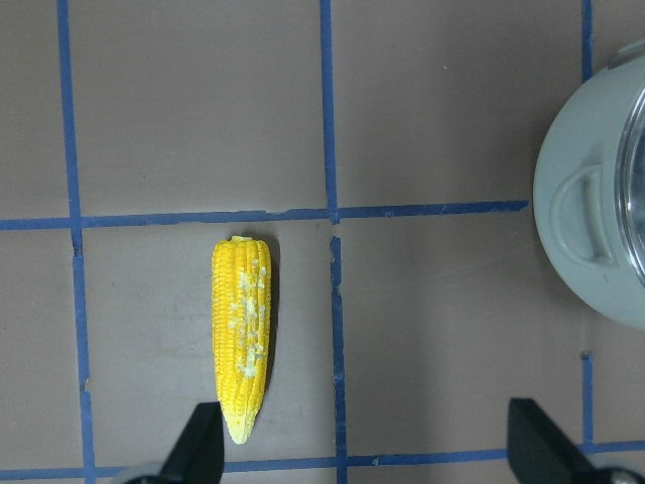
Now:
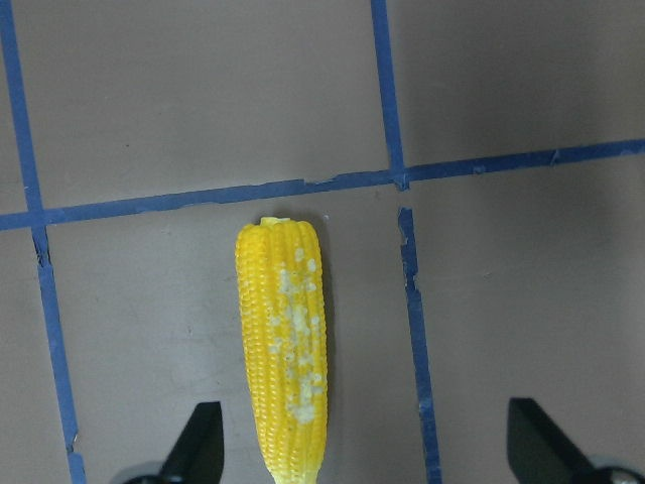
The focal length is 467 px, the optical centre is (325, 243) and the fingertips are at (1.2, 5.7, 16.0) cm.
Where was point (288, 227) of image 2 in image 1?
[249, 244]
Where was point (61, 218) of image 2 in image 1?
[93, 224]
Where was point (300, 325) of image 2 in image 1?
[251, 311]
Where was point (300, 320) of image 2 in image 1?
[251, 307]
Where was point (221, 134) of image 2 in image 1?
[210, 175]
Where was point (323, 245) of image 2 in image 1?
[273, 258]
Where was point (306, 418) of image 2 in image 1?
[249, 375]
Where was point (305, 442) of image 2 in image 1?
[247, 391]
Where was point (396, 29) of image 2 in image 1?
[338, 112]
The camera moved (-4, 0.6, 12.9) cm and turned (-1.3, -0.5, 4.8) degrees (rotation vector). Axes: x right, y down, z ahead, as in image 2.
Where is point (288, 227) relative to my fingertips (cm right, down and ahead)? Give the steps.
Same point in image 1: (249, 244)
Lens distortion: small
Without the rotation = (249, 244) rotated by (1.3, 0.5, -4.8) degrees = (253, 240)
Parallax in x = 253 - 288 = -35 px
Pixels from centre = 253 - 325 = -72 px
Depth = (focal length · move right - pixels from centre · move ahead) / parallax = (467 · (-4) - (-72) · 12.9) / (-35) = (-1868 - (-928.8)) / (-35) = -939.2 / (-35) = 26.8 cm
Right of the camera = (x - centre x) · depth / focal length = (288 - 325) · 26.8 / 467 = -2.1 cm
Down from the camera = (y - centre y) · depth / focal length = (227 - 243) · 26.8 / 467 = -0.9 cm
From the fingertips = (right, down, depth) - fingertips = (-2.1, -0.9, 26.8) - (1.2, 5.7, 16.0) = (-3.3, -6.6, 10.8) cm
Between the fingers? no
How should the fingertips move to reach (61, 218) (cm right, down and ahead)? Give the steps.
Same point in image 1: (93, 224)
Lens distortion: small
Without the rotation = (93, 224) rotated by (1.3, 0.5, -4.8) degrees = (97, 233)
Parallax in x = 97 - 61 = 36 px
Pixels from centre = 97 - 325 = -228 px
Depth = (focal length · move right - pixels from centre · move ahead) / parallax = (467 · (-4) - (-228) · 12.9) / 36 = (-1868 - (-2941.2)) / 36 = 1073.2 / 36 = 29.8 cm
Right of the camera = (x - centre x) · depth / focal length = (61 - 325) · 29.8 / 467 = -16.8 cm
Down from the camera = (y - centre y) · depth / focal length = (218 - 243) · 29.8 / 467 = -1.6 cm
From the fingertips = (right, down, depth) - fingertips = (-16.8, -1.6, 29.8) - (1.2, 5.7, 16.0) = (-18.0, -7.3, 13.8) cm
Between the fingers? no
